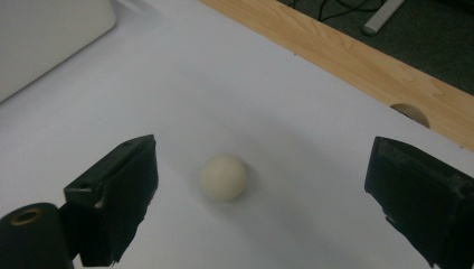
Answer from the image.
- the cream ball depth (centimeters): 20.1
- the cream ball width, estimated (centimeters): 4.1
